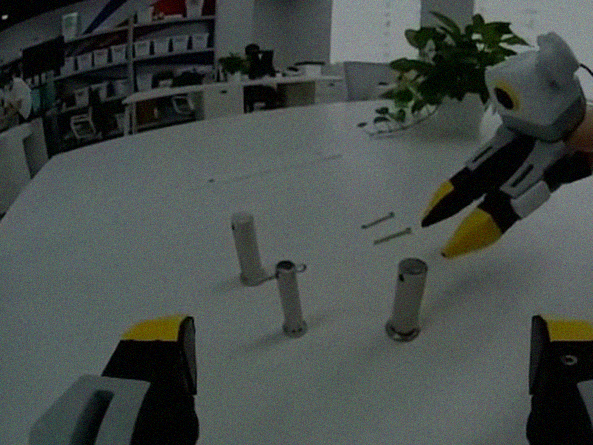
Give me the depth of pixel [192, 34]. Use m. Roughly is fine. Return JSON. {"estimate_m": 4.41}
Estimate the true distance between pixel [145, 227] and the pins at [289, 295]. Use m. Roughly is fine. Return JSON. {"estimate_m": 0.26}
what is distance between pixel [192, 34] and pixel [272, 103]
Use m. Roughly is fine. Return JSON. {"estimate_m": 2.33}
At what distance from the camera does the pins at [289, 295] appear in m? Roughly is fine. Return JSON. {"estimate_m": 0.20}
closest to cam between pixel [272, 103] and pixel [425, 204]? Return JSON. {"estimate": "pixel [425, 204]"}
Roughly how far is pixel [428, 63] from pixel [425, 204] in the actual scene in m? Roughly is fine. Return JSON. {"estimate_m": 0.50}
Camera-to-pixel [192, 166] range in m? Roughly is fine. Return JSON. {"estimate_m": 0.57}
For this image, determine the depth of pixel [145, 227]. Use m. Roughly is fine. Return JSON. {"estimate_m": 0.37}
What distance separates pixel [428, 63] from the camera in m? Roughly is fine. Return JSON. {"estimate_m": 0.65}
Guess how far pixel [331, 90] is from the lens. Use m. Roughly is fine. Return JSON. {"estimate_m": 3.45}
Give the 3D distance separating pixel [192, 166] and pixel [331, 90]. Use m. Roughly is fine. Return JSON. {"estimate_m": 3.31}
